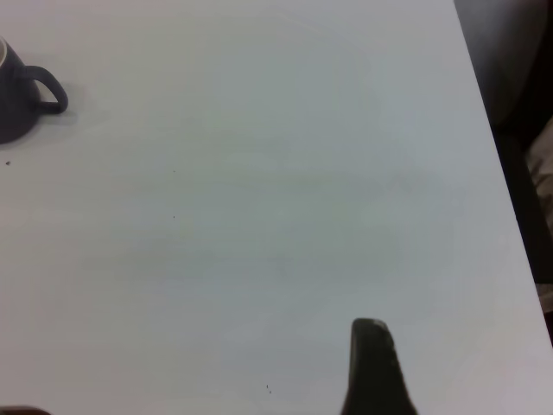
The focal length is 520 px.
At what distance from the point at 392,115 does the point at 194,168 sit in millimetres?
229

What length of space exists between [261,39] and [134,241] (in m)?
0.300

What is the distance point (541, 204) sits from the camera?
89.2 cm

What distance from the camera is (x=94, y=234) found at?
507 millimetres

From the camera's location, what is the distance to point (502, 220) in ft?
1.736

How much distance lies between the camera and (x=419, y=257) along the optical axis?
0.506 m

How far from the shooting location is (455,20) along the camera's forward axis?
66.9 cm

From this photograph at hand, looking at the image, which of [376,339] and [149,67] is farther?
[149,67]

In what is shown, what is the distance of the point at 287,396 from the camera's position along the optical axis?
0.440m

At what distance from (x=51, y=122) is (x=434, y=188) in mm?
412

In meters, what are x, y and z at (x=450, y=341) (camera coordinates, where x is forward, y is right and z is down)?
(0.467, 0.158, 0.114)

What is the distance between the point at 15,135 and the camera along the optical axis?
0.552 m

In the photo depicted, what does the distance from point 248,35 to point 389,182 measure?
0.259 metres

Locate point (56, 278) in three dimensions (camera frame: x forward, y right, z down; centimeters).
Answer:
(48.4, -19.7, 6.1)

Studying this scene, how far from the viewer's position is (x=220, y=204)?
52.8cm

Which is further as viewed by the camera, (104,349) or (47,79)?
(47,79)

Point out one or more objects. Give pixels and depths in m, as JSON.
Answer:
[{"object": "mug", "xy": [26, 98], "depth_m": 0.532}]

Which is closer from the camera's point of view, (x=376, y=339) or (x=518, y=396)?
(x=376, y=339)
